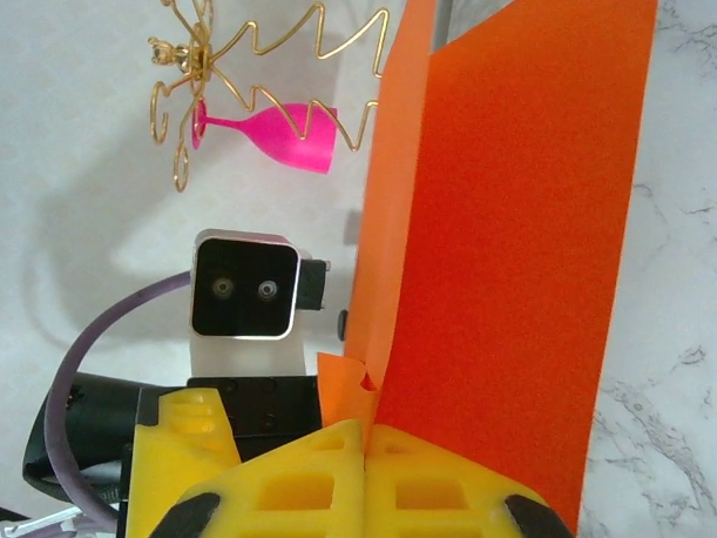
The range from the camera to pixel [150, 197] is 26 inches.
From where the picture was taken, pixel [473, 8] is about 21 inches away.
In camera coordinates, pixel [705, 190] has a depth of 9 inches.
The depth gap between pixel [247, 411] and the farther pixel [372, 91] is 20 inches.
In this photo, of pixel [671, 118] and pixel [147, 422], the one closer to the camera is pixel [147, 422].
From pixel [705, 190] to pixel [147, 422] it is 10 inches.
